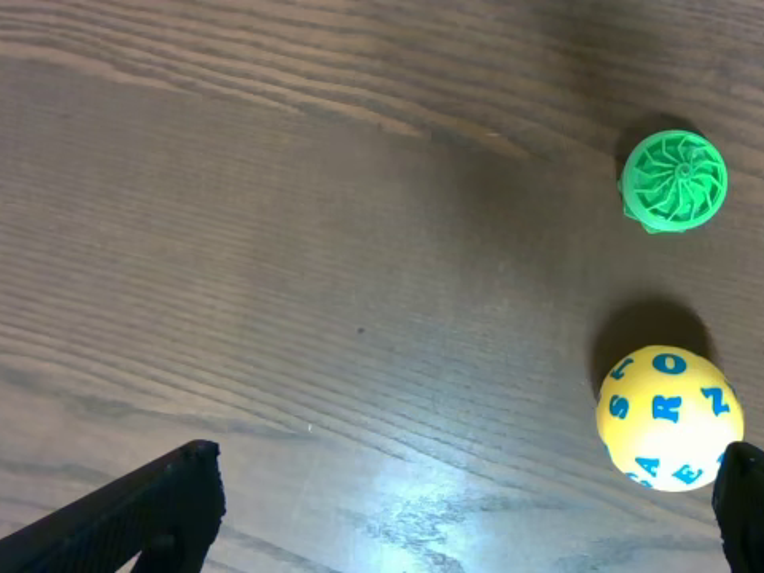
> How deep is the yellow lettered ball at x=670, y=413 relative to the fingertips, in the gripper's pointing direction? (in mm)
Roughly 102 mm
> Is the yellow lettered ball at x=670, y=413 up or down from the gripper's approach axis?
Down
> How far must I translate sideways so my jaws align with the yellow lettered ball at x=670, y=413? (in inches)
Right by 3.5 in
